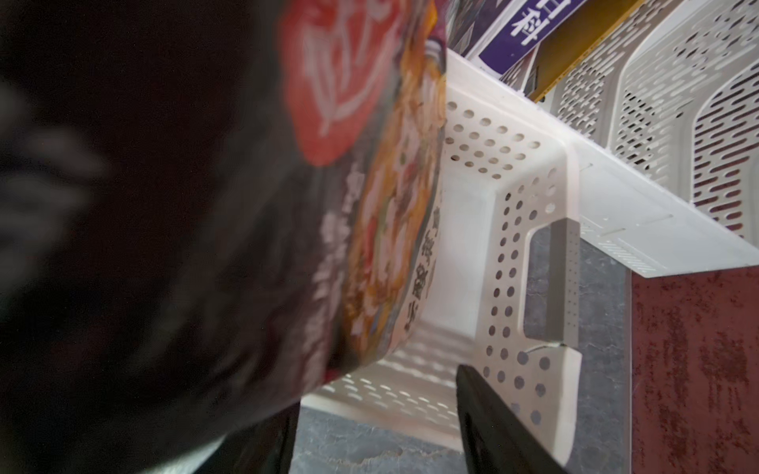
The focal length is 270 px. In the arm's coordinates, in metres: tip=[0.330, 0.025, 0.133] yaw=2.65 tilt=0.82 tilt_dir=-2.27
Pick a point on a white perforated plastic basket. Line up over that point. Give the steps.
White perforated plastic basket: at (505, 287)
Spot straight below the gripper: (342, 356)
Error right in the picture: about 0.128 m
Error up in the picture: about 0.049 m
Picture right, in the arm's axes = (cos(yaw), sin(yaw)) = (cos(2.65), sin(2.65)) = (-0.882, 0.472)
Picture up, in the arm's axes = (-sin(yaw), cos(yaw)) = (-0.472, -0.882)
Move = error right * picture right + error up * picture up = 0.128 * (-0.882, 0.472) + 0.049 * (-0.472, -0.882) = (-0.136, 0.017) m
Target = tip + move = (0.330, 0.025) + (-0.136, 0.017) = (0.194, 0.042) m
Length of the move = sqrt((-0.136)^2 + 0.017^2) = 0.137 m
Lined up already (within 0.02 m)? 0.137 >= 0.02, so no
